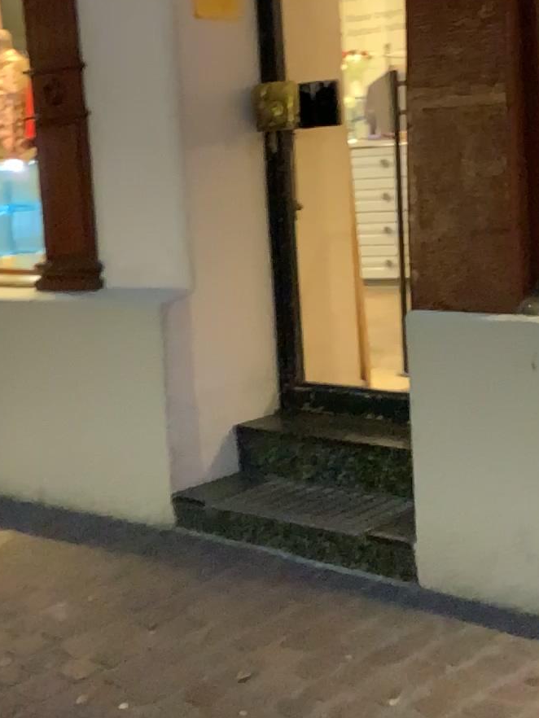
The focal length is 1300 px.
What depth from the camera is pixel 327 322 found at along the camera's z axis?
174 inches

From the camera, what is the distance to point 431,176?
3.06m

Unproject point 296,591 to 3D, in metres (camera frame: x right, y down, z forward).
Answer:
(0.07, 0.58, 3.33)

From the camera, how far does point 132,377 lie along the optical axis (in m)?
3.99

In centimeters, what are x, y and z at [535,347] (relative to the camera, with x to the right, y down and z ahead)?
(61, -3, 299)

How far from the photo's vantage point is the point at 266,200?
4302 millimetres

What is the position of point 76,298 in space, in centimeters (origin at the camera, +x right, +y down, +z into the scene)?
(-62, -20, 418)

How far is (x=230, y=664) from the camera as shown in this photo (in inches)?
116

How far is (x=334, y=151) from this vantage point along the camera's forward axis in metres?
4.28

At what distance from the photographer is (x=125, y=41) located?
3968mm

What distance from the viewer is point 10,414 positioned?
4.45m

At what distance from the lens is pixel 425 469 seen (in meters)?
3.14
